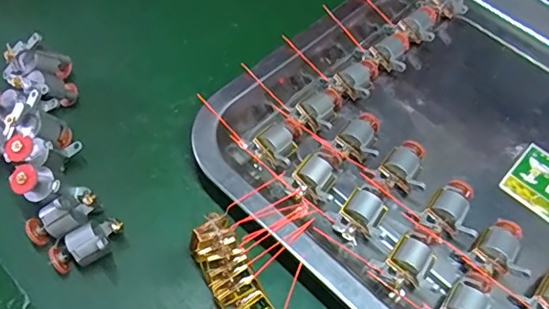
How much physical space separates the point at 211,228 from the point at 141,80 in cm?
12.0

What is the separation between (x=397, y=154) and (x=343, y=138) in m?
0.029

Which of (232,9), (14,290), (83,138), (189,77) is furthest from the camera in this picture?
(232,9)

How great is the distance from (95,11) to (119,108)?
0.079 m

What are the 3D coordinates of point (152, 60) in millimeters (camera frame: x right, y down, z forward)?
(-76, -58, 312)

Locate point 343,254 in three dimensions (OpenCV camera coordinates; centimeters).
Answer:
(3.5, 5.0, 25.4)

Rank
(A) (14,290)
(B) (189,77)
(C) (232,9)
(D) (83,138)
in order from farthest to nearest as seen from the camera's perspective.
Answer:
1. (C) (232,9)
2. (B) (189,77)
3. (D) (83,138)
4. (A) (14,290)

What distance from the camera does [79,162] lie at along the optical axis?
0.855 ft

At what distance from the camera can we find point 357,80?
29.1cm

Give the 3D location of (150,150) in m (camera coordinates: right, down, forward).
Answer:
(-0.068, -0.002, 0.275)

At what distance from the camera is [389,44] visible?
0.308 meters

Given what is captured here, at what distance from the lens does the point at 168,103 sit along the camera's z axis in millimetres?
294

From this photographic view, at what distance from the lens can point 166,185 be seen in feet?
0.861

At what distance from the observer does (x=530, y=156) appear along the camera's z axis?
28.3 centimetres

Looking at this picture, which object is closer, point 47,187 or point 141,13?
point 47,187

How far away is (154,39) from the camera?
12.64 inches

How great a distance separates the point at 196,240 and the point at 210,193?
4.2 centimetres

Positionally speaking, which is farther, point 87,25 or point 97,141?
point 87,25

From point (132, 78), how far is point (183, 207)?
0.095 metres

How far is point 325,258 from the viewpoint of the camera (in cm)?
22.6

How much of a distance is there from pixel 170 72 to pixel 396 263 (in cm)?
17.4

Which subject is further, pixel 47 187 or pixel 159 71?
pixel 159 71

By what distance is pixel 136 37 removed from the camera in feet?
1.053
